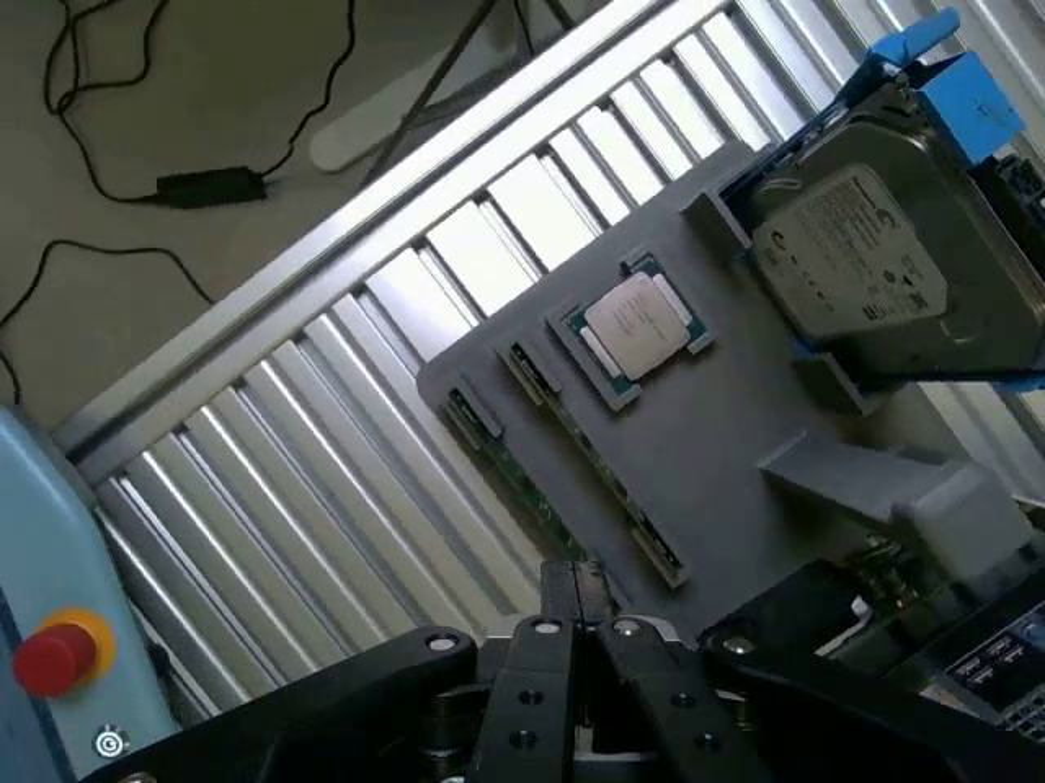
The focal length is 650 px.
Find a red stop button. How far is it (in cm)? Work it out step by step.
Location: (56, 656)
Edge pixels: (32, 637), (77, 682)
Size in the image = sqrt((77 - 32)^2 + (682 - 637)^2) = 64 px
Physical size: about 2.7 cm
Distance from the camera = focal length * physical size / size in the image = 650 * 2.7 / 64 = 27.4 cm
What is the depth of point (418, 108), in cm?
107.1
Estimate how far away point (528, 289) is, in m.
0.33
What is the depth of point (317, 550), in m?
0.34
